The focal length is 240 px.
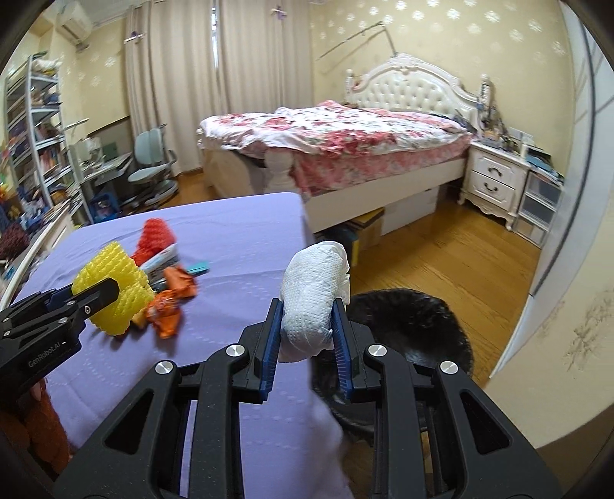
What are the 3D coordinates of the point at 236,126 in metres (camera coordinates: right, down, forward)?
(-0.425, -0.723, 1.231)

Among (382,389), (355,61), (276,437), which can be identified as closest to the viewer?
(382,389)

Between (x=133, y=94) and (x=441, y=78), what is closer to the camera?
(x=441, y=78)

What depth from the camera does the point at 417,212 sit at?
1.447 metres

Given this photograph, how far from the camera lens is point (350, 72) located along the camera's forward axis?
96.99 inches

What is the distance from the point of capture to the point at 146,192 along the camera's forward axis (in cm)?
216.5

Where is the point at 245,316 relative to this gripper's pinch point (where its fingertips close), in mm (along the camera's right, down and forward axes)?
(-67, 35, 106)

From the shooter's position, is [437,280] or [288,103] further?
[288,103]

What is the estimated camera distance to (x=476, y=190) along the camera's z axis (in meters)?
1.493

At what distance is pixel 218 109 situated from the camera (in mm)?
2414

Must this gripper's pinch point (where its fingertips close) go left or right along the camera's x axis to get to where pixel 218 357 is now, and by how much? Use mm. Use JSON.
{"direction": "left", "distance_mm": 32}

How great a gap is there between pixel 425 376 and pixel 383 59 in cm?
310.6

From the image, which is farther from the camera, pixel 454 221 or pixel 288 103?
pixel 288 103

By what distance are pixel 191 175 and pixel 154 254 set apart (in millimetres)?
2816

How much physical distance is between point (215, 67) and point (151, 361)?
3132mm

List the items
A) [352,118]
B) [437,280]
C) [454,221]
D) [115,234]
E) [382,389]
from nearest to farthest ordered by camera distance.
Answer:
[382,389], [115,234], [437,280], [352,118], [454,221]

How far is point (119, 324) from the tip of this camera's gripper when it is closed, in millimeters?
150

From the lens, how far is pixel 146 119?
1.960m

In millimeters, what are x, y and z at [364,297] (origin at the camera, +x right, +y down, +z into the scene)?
(104, 90, 419)

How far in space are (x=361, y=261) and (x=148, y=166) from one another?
240.7cm

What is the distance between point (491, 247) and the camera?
3.998 feet

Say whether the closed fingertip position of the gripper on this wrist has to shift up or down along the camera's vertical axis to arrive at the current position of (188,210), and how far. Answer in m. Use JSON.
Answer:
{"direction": "up", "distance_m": 0.118}

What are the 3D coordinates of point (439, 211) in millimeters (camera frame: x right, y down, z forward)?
(1003, -281, 1595)

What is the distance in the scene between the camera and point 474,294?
3.086 ft

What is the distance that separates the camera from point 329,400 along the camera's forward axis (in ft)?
0.917

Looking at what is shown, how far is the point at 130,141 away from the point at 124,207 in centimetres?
82.8

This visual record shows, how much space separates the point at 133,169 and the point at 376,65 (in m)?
3.154
